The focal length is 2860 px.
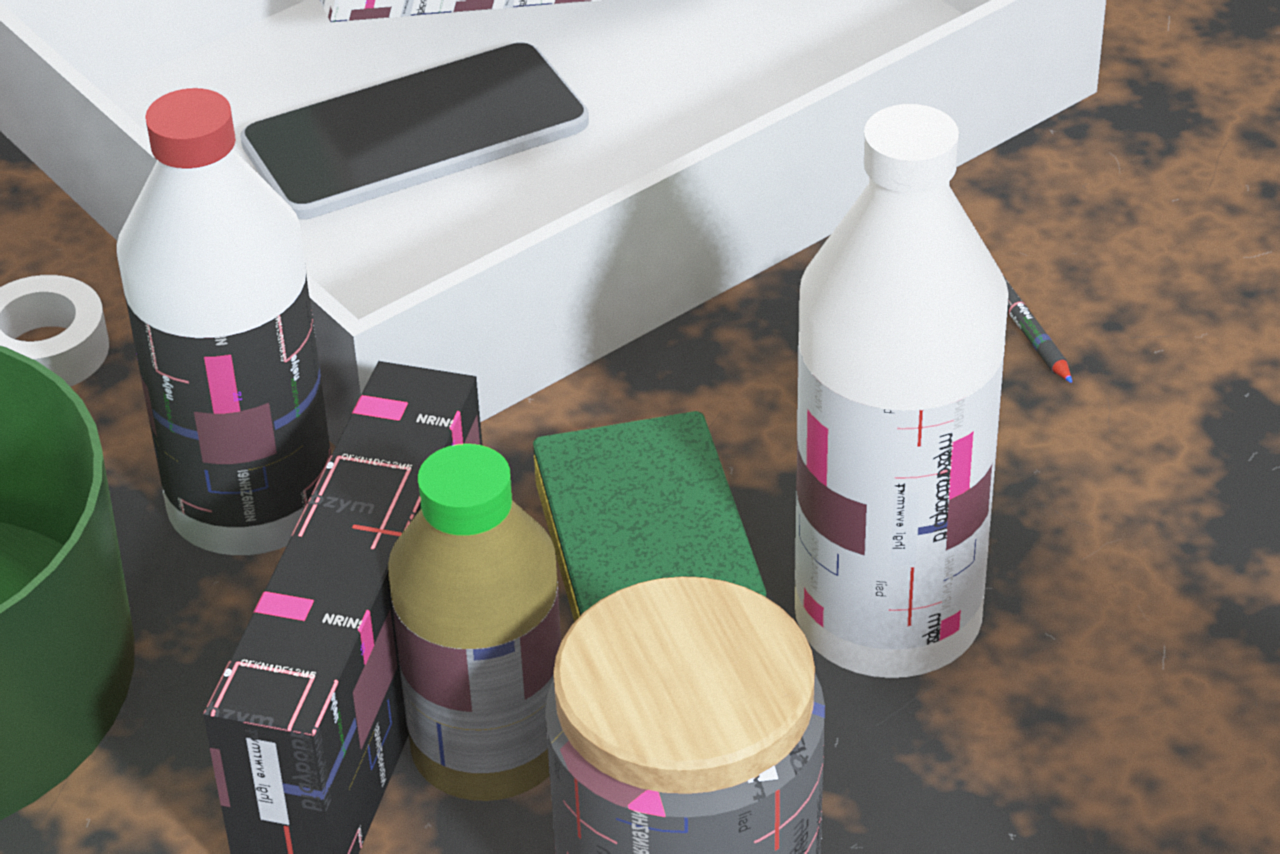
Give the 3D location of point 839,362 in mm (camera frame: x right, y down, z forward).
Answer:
(66, -21, 949)

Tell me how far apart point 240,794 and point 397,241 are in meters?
0.350

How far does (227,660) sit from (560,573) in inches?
5.09

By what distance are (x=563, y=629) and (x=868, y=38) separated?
1.298 feet

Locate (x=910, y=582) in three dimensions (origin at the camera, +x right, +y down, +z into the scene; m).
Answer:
(0.095, 0.055, 1.008)

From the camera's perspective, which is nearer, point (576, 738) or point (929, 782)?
point (576, 738)

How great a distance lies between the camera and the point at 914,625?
1.023m

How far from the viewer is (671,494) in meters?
1.080

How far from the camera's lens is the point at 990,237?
122.7cm

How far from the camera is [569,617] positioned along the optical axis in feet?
3.502

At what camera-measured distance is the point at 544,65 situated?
4.295ft

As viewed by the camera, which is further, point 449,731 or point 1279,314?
point 1279,314

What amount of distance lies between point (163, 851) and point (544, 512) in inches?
8.11

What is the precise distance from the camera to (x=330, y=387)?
3.662ft

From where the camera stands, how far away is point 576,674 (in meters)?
0.894

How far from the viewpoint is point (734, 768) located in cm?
87.1

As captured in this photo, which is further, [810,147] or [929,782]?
[810,147]

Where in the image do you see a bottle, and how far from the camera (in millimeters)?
[475,628], 944 millimeters

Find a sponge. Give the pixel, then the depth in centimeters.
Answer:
(640, 508), 107.5 centimeters
